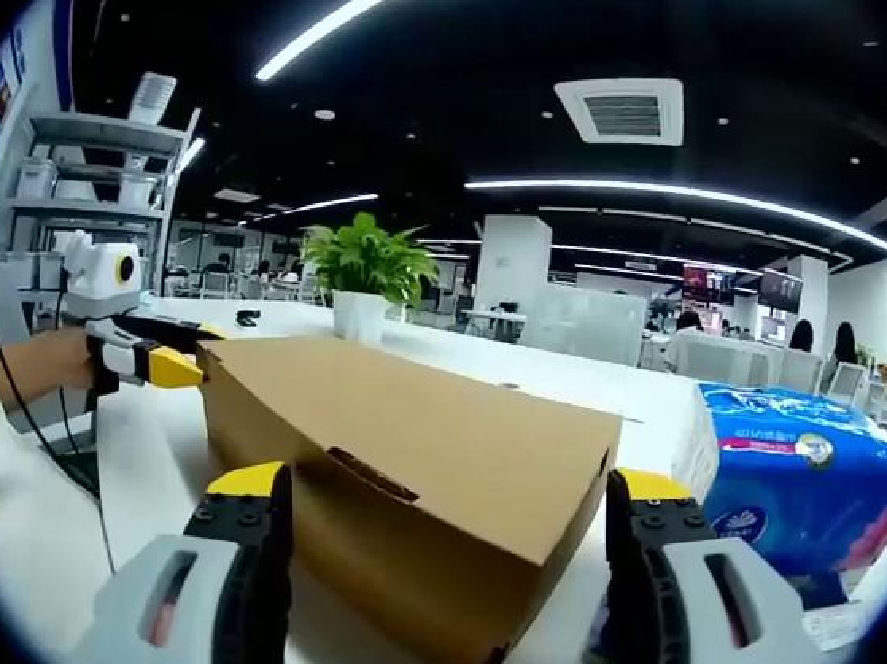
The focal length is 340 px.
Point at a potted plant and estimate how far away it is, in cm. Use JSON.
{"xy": [371, 267], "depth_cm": 81.3}
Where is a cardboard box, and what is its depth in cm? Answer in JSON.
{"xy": [449, 490], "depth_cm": 8.8}
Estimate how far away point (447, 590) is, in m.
0.076
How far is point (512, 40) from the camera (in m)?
1.632
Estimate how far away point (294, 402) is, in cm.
14.1
